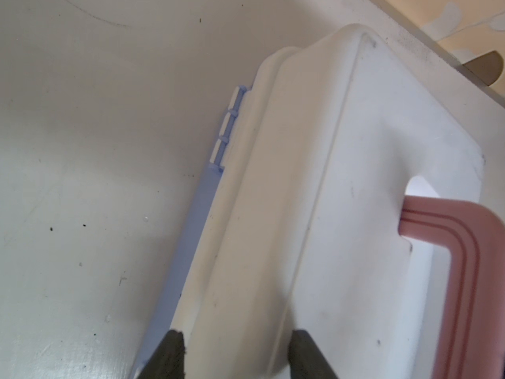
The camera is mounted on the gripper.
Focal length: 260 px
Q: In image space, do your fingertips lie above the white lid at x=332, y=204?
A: No.
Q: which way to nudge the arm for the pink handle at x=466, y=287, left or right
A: Looks like right.
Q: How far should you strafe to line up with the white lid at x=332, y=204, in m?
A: Just about 0.037 m right.
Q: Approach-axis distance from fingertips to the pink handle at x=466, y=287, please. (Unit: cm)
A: 0.5 cm in the pointing direction.
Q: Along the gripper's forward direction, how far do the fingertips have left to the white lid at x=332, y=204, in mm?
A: Something like 26 mm.
